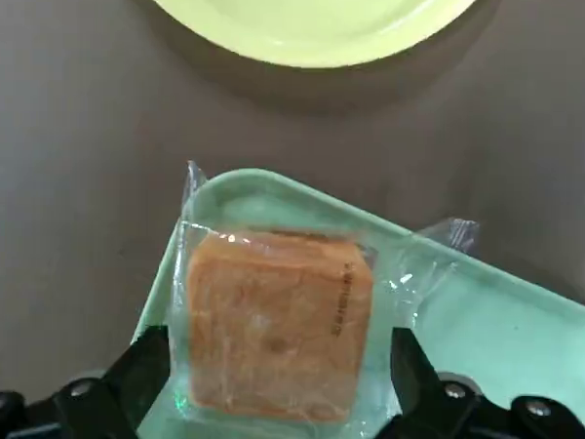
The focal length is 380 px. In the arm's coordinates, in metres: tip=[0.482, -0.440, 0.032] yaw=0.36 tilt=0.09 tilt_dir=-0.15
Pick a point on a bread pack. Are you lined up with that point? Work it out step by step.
Bread pack: at (272, 327)
Going straight down, the gripper lands at: (282, 332)
Gap right in the picture: about -0.004 m
Gap up in the picture: about 0.008 m
Picture right, in the arm's axes = (cos(yaw), sin(yaw)) = (cos(0.36), sin(0.36)) = (0.936, 0.352)
Picture up, in the arm's axes = (-sin(yaw), cos(yaw)) = (-0.352, 0.936)
Move = gap right * picture right + gap up * picture up = -0.004 * (0.936, 0.352) + 0.008 * (-0.352, 0.936) = (-0.007, 0.006) m
New position = tip + move = (0.482, -0.440) + (-0.007, 0.006) = (0.475, -0.434) m
Length of the move = sqrt((-0.007)^2 + 0.006^2) = 0.009 m
Lined up (within 0.02 m)? 0.009 < 0.02, so yes
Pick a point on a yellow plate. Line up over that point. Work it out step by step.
Yellow plate: at (321, 9)
Going straight down, the gripper lands at: (282, 332)
Gap right in the picture: about 0.018 m
Gap up in the picture: about 0.134 m
Picture right, in the arm's axes = (cos(yaw), sin(yaw)) = (cos(0.36), sin(0.36)) = (0.936, 0.352)
Picture up, in the arm's axes = (-sin(yaw), cos(yaw)) = (-0.352, 0.936)
Move = gap right * picture right + gap up * picture up = 0.018 * (0.936, 0.352) + 0.134 * (-0.352, 0.936) = (-0.030, 0.132) m
New position = tip + move = (0.482, -0.440) + (-0.030, 0.132) = (0.452, -0.308) m
Length of the move = sqrt((-0.030)^2 + 0.132^2) = 0.135 m
Lined up before the move (within 0.02 m)? 0.135 >= 0.02, so no
